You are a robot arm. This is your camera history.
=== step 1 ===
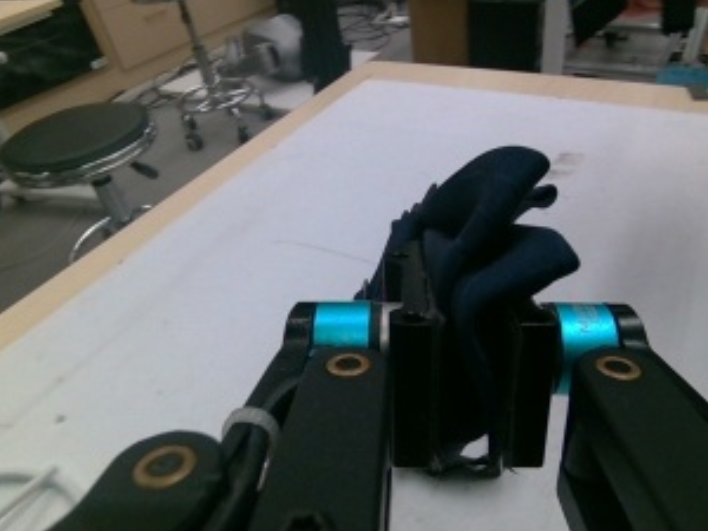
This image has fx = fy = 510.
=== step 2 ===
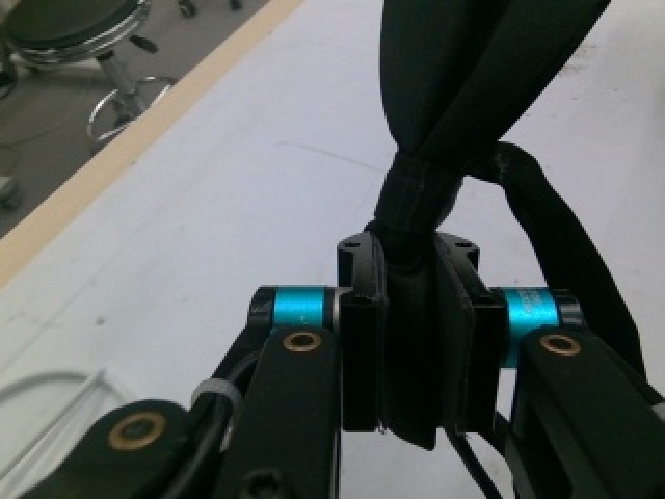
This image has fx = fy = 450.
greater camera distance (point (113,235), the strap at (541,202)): point (113,235)
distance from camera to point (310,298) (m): 0.09
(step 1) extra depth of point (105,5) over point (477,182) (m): 2.41
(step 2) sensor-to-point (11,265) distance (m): 0.38
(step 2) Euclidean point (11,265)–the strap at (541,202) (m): 0.42
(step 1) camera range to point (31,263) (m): 1.65
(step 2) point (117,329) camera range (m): 0.31
